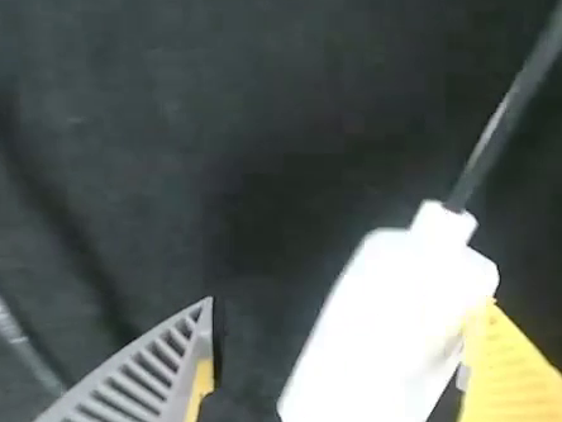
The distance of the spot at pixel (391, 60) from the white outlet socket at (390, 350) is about 6.1cm.
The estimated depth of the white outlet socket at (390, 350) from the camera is 11.0cm.
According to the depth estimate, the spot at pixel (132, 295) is 13.3cm from the camera.
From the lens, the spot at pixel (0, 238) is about 12.8cm away.
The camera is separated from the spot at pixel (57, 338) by 13.3cm.
